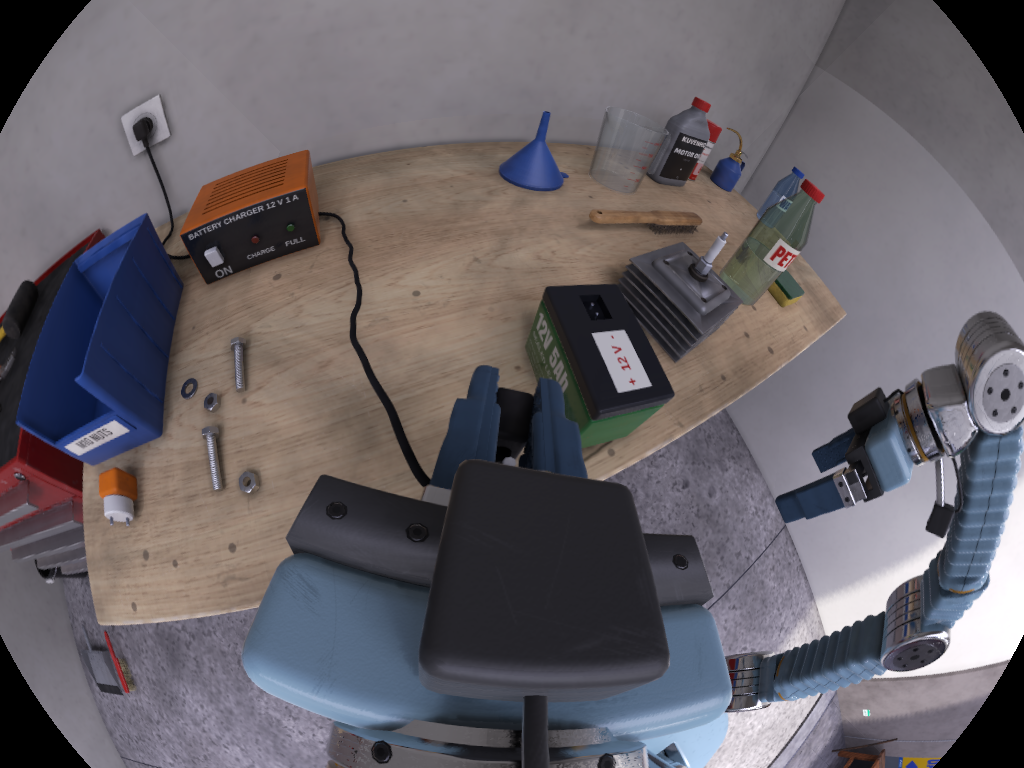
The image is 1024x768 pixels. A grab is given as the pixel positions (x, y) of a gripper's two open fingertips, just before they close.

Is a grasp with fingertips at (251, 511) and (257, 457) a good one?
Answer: Yes

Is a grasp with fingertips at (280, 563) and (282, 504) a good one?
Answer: No

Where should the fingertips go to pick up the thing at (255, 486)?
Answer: [[243, 505], [259, 463]]

